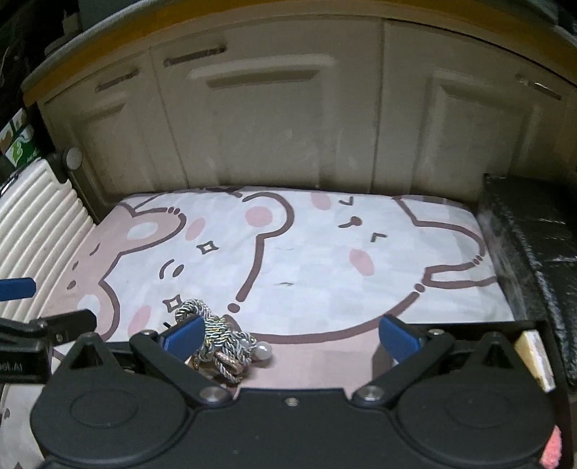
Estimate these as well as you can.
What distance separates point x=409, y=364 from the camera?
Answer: approx. 2.7 inches
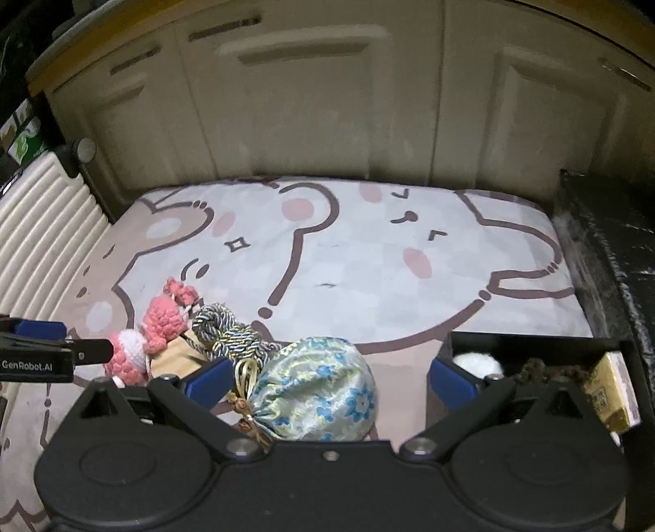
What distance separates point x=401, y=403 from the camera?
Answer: approx. 9.2 inches
